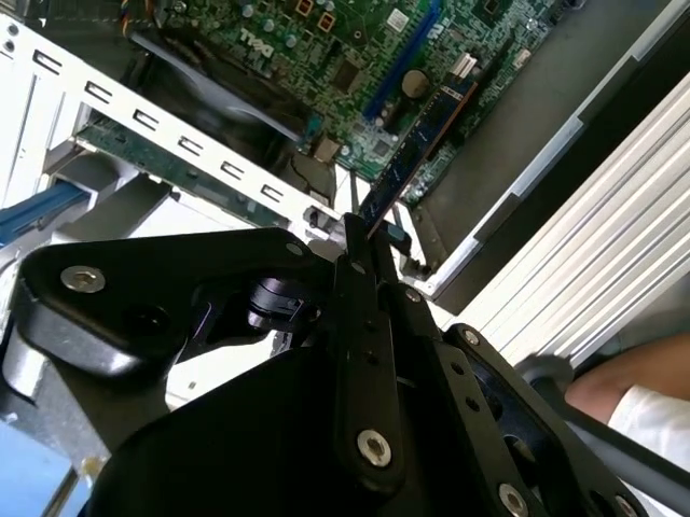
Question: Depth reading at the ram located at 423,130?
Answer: The ram located at 423,130 sits about 14.2 cm away.

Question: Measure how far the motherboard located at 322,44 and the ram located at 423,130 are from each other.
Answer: Best guess: 22.0 cm.

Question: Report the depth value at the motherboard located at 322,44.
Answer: I'd estimate 32.2 cm.

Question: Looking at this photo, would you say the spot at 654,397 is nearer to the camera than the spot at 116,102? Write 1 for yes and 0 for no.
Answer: 0

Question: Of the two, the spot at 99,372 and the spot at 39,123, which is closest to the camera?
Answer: It looks like the spot at 99,372 is nearer.

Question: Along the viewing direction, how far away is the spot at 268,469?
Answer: Roughly 6.3 cm.

